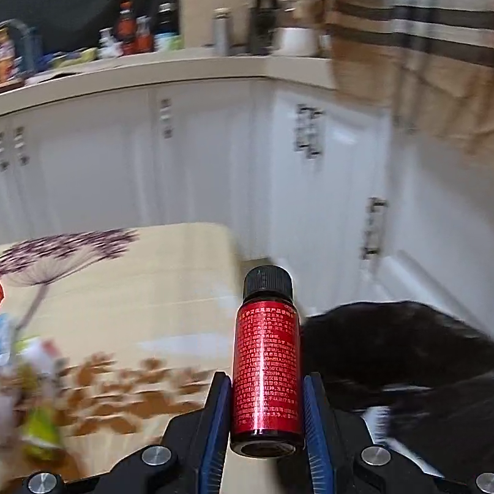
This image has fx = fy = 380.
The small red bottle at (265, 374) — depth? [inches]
5 inches.
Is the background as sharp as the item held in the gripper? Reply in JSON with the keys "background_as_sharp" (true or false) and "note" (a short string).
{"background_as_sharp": false, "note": "The background is blurrier than the held item."}
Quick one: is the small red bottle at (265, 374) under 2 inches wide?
Yep.
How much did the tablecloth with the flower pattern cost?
The photo doesn't show what the tablecloth cost, so I can't tell.
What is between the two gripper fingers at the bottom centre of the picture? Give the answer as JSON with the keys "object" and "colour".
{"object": "small bottle with a black cap", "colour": "red"}
